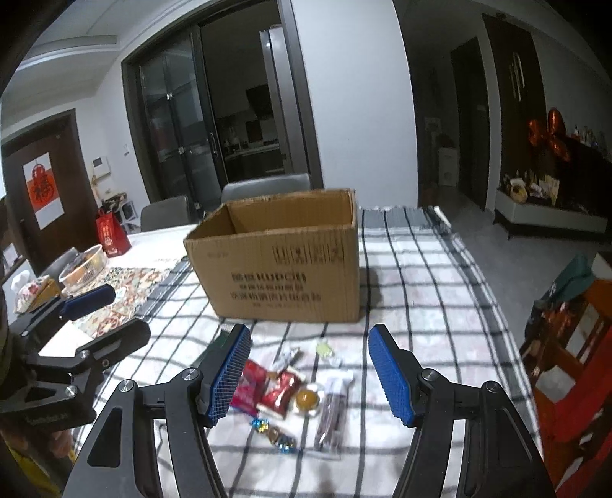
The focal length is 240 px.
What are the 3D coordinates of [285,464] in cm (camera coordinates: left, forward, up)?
(2.4, 17.4, -20.2)

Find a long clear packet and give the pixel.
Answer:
(332, 412)

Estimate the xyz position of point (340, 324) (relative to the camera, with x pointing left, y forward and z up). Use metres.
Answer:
(-0.045, 0.330, -0.087)

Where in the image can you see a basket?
(82, 266)

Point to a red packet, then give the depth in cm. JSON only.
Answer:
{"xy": [281, 388], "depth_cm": 23.9}

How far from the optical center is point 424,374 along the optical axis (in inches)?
2.96

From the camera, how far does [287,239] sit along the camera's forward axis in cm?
26.1

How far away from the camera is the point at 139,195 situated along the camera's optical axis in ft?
5.62

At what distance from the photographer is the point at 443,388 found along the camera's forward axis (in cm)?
6.6

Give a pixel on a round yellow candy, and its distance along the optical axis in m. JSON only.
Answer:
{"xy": [306, 398], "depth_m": 0.228}

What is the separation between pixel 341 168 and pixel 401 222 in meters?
0.90

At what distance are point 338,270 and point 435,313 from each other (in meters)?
0.17

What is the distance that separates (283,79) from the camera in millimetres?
1199

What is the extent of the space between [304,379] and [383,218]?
1.562 feet

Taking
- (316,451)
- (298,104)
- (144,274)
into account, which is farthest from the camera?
(298,104)

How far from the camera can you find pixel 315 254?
10.45 inches

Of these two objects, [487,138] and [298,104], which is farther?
[487,138]

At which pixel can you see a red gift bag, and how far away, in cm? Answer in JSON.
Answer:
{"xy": [111, 233], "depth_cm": 70.7}

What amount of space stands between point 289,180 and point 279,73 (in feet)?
3.61

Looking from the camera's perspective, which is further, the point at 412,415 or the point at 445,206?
the point at 445,206

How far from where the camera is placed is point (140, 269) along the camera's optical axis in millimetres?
602

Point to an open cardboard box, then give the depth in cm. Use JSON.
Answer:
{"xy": [283, 264], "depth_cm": 28.1}

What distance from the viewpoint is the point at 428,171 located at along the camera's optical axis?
9.713 feet
